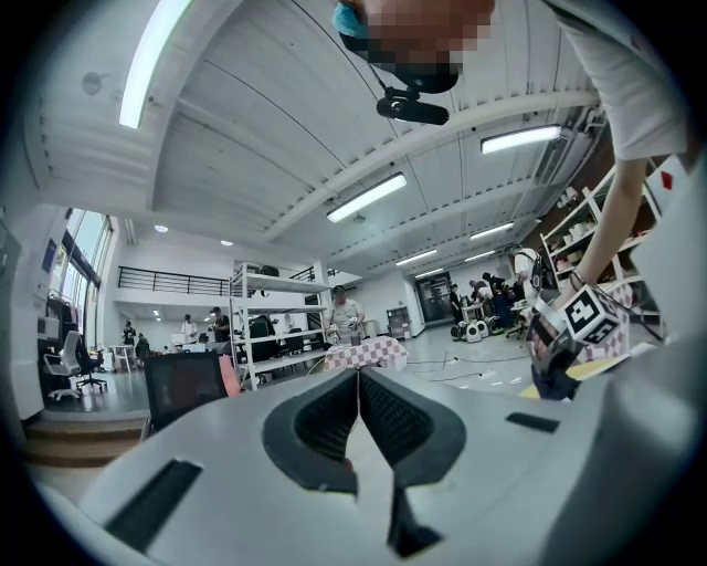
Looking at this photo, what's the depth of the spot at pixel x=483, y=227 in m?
4.0
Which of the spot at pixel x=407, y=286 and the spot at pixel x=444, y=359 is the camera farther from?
spot at pixel x=407, y=286
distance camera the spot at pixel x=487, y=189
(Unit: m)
2.5
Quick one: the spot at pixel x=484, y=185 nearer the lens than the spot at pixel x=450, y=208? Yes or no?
yes
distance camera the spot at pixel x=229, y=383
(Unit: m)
1.4
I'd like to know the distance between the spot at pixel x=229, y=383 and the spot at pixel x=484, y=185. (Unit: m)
4.9
